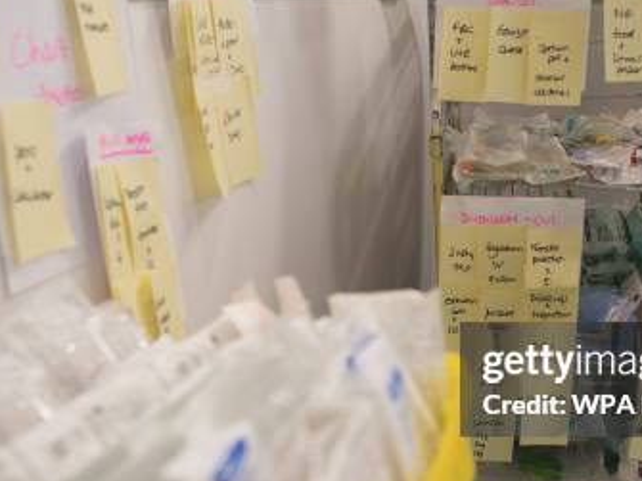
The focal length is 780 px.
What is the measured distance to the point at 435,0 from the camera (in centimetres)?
122

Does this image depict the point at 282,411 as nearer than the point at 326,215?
Yes

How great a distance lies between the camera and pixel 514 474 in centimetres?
151

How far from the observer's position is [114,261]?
67cm

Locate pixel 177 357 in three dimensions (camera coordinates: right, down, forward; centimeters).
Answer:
(-10, 8, 53)

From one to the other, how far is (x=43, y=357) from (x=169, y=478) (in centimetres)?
19

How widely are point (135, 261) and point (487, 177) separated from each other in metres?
0.73

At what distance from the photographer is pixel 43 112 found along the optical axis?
594mm

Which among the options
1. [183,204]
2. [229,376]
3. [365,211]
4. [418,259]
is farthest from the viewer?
[418,259]

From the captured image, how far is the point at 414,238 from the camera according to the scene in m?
2.09

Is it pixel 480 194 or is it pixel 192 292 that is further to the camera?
pixel 480 194

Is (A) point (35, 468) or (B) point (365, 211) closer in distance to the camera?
(A) point (35, 468)

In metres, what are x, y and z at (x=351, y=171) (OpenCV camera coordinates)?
(0.06, -0.13, 1.52)

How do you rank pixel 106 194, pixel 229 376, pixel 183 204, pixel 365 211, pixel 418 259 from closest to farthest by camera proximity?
pixel 229 376
pixel 106 194
pixel 183 204
pixel 365 211
pixel 418 259

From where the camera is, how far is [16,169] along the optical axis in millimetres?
569

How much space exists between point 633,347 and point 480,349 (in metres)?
0.26

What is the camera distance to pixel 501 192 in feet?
4.79

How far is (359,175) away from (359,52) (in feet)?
0.79

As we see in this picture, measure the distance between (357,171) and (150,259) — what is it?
2.92 ft

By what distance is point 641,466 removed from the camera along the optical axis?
1451 millimetres

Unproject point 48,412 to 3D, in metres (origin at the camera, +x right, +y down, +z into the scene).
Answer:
(-0.16, 0.10, 0.46)

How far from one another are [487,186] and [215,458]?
114 cm

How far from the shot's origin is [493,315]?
1299mm
